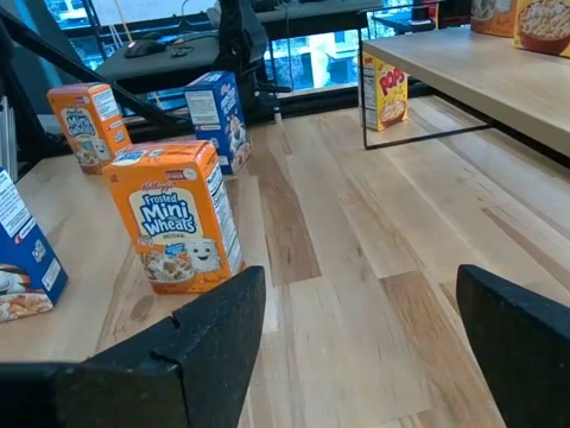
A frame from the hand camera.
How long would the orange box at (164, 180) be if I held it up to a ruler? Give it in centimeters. roughly 12.6 centimetres
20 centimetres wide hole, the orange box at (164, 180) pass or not yes
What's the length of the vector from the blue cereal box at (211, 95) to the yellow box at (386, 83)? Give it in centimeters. roughly 25.7 centimetres
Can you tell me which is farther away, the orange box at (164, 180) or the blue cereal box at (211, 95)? the blue cereal box
